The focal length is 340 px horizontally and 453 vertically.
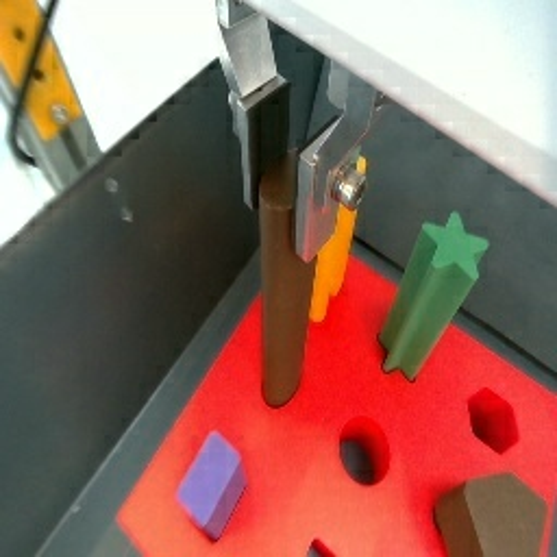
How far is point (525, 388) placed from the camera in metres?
0.252

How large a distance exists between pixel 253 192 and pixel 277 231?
0.018m

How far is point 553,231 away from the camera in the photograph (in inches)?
11.52

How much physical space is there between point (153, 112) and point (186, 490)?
0.191 metres

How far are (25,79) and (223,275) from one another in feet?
0.629

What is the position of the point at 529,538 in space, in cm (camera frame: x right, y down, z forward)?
(12.8, 9.7, 16.7)

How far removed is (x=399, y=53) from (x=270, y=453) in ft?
0.695

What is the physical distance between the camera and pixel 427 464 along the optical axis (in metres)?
0.230

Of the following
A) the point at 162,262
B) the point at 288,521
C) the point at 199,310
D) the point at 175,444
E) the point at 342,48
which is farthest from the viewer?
the point at 199,310

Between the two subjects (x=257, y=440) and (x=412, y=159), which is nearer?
(x=257, y=440)

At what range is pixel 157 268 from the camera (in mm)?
279

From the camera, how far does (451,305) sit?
19.3 centimetres

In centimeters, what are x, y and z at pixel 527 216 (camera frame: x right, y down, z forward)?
(22.8, -4.1, 30.0)

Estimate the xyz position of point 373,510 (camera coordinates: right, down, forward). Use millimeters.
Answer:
(65, 113, 218)

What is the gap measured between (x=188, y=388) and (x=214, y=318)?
0.057 metres

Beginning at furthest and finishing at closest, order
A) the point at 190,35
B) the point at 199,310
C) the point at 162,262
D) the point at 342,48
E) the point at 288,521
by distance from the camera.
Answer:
the point at 190,35
the point at 199,310
the point at 162,262
the point at 288,521
the point at 342,48

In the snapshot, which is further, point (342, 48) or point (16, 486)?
point (16, 486)

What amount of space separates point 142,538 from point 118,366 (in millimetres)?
101

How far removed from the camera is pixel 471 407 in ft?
0.883

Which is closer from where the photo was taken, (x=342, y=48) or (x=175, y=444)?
(x=342, y=48)

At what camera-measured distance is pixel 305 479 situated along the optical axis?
227 millimetres

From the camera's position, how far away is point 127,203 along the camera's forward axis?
24.5 cm

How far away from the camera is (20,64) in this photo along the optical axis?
0.692ft
